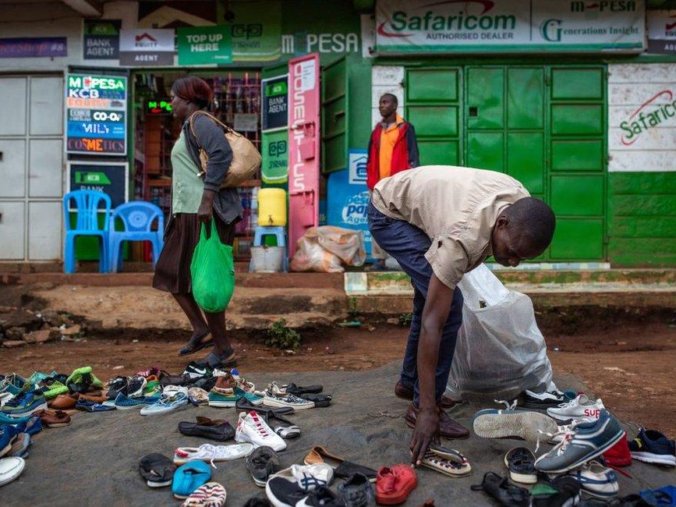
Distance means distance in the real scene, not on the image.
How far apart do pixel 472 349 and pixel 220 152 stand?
78.5 inches

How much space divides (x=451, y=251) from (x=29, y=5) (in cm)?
812

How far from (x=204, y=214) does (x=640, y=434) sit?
265 cm

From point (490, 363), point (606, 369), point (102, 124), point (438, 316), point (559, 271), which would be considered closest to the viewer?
point (438, 316)

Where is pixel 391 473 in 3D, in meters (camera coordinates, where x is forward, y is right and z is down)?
(2.23, 0.18, 0.76)

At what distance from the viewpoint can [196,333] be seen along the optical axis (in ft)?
14.2

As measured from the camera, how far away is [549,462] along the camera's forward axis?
222 cm

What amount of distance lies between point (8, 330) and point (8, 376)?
2.29 meters

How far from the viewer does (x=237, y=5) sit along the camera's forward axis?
835 cm

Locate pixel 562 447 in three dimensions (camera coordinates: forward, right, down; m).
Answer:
(2.25, 0.78, 0.67)

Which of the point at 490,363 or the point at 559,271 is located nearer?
the point at 490,363

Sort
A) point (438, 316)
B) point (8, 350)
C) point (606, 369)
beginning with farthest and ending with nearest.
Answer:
point (8, 350)
point (606, 369)
point (438, 316)

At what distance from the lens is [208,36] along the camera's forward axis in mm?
8313

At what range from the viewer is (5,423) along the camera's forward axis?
2.88 meters

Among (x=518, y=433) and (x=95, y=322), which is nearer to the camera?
(x=518, y=433)

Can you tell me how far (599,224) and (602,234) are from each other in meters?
0.13

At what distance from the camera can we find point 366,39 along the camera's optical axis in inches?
323

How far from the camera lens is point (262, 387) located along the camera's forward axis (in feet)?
12.5

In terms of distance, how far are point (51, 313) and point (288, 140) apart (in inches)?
139

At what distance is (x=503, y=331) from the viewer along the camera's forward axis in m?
3.15

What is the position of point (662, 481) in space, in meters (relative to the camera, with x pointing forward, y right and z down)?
(2.33, 1.16, 0.82)

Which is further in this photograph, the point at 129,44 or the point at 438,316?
the point at 129,44

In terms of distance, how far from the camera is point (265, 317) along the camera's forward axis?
6059mm
